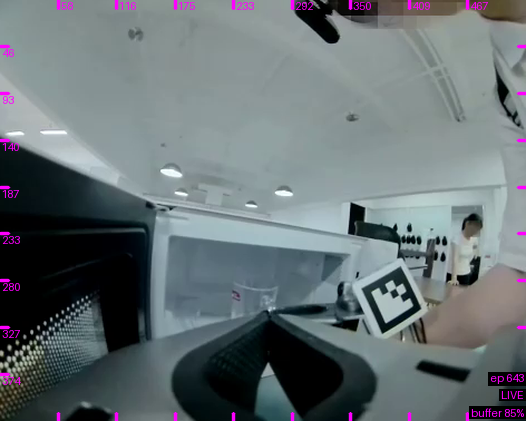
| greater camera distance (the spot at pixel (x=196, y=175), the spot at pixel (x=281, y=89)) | The spot at pixel (x=196, y=175) |
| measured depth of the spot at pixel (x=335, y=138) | 3.95 m |
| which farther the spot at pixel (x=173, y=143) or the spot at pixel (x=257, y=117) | The spot at pixel (x=173, y=143) |
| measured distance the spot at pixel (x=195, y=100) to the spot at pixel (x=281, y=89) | 1.81 m |
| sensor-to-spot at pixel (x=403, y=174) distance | 2.99 m |
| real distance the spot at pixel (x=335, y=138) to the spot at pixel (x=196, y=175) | 5.41 m |
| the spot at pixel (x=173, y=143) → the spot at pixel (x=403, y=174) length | 6.03 m |
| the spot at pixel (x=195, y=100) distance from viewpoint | 3.25 m |
